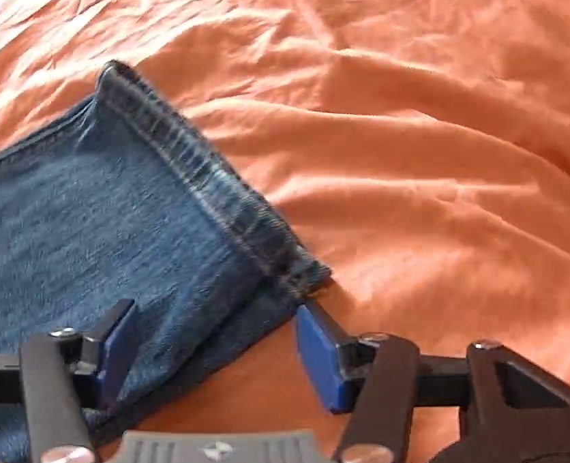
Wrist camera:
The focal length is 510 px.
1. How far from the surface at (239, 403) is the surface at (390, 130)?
5.2 inches.
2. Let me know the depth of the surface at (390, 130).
8.8 inches.
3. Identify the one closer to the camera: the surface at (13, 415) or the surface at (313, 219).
The surface at (13, 415).
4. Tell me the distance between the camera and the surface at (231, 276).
7.7 inches.
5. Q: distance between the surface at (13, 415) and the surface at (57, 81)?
8.6 inches.
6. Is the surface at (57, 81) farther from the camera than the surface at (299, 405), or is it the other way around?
The surface at (57, 81).
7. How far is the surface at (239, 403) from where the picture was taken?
6.8 inches.
